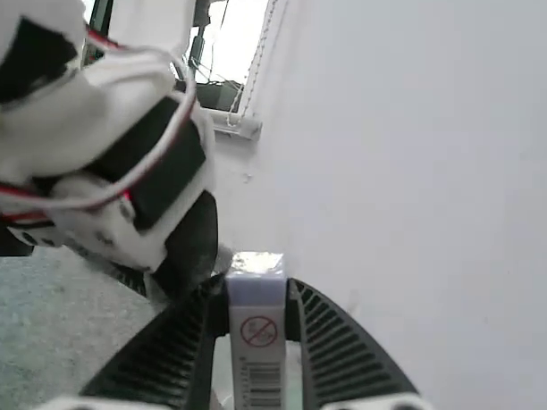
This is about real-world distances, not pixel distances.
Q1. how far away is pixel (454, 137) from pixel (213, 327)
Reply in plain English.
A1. It's about 0.377 meters.

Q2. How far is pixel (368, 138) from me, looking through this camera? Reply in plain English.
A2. 0.478 meters.

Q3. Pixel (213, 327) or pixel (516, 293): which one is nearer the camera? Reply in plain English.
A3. pixel (213, 327)

